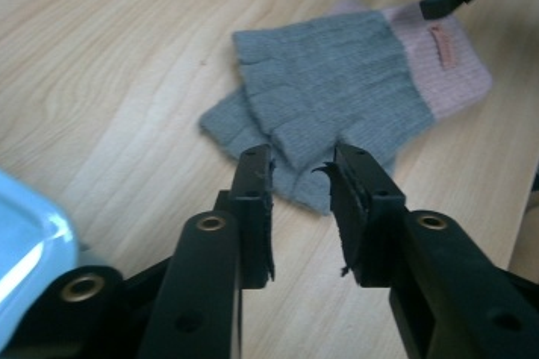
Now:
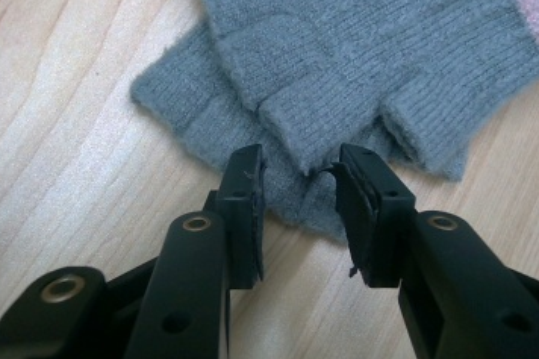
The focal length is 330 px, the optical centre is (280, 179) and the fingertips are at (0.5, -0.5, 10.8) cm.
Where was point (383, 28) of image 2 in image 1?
[340, 94]
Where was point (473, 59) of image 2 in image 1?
[392, 113]
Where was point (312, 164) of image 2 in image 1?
[299, 164]
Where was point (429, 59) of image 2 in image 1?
[366, 112]
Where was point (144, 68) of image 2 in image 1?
[207, 109]
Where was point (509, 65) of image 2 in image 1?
[413, 118]
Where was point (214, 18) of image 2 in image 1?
[248, 86]
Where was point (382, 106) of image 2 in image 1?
[339, 135]
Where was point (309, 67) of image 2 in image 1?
[299, 113]
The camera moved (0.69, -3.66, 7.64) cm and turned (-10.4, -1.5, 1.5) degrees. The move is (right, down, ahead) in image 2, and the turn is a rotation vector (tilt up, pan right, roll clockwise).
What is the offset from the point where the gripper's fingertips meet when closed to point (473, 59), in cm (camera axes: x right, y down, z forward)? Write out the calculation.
In image 1: (392, 113)
Lens distortion: small
Without the rotation = (392, 113) rotated by (10.4, 1.5, -1.5) degrees = (406, 43)
Parallax in x = 406 - 473 = -67 px
Pixels from centre = 406 - 280 = 126 px
Depth = (focal length × move right - pixels from centre × move ahead) / parallax = (330 × 0.69 - 126 × 7.64) / (-67) = (227.7 - 962.64) / (-67) = -734.94 / (-67) = 11.0 cm
Right of the camera = (x - centre x) × depth / focal length = (473 - 280) × 11.0 / 330 = 6.4 cm
Down from the camera = (y - centre y) × depth / focal length = (59 - 179) × 11.0 / 330 = -4.0 cm
Offset = (right, down, depth) - fingertips = (6.4, -4.0, 11.0) - (0.5, -0.5, 10.8) = (5.9, -3.5, 0.2) cm
Would closing now pinch that exact spot? no
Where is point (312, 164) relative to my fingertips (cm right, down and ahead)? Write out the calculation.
In image 1: (299, 164)
Lens distortion: small
Without the rotation = (299, 164) rotated by (10.4, 1.5, -1.5) degrees = (307, 102)
Parallax in y = 102 - 164 = -62 px
Pixels from centre = 102 - 179 = -77 px
Depth = (focal length × move down - pixels from centre × move ahead) / parallax = (330 × (-3.66) - (-77) × 7.64) / (-62) = (-1207.8 - (-588.28)) / (-62) = -619.52 / (-62) = 10.0 cm
Right of the camera = (x - centre x) × depth / focal length = (312 - 280) × 10.0 / 330 = 1.0 cm
Down from the camera = (y - centre y) × depth / focal length = (164 - 179) × 10.0 / 330 = -0.5 cm
Offset = (right, down, depth) - fingertips = (1.0, -0.5, 10.0) - (0.5, -0.5, 10.8) = (0.5, 0.0, -0.8) cm
Would closing now pinch that exact spot? yes
